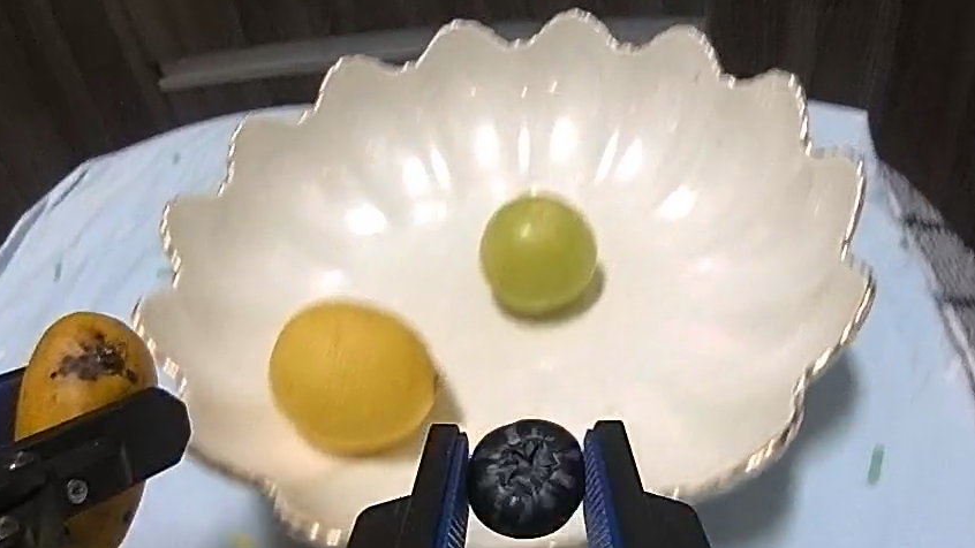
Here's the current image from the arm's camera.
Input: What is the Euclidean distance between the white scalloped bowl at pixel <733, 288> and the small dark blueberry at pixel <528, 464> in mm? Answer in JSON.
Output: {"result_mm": 191}
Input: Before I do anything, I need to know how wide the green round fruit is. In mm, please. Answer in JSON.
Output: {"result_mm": 46}
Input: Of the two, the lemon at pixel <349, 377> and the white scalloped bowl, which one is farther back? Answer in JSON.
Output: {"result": "white scalloped bowl"}
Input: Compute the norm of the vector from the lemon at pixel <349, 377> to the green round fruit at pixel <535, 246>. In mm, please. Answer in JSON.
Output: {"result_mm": 89}
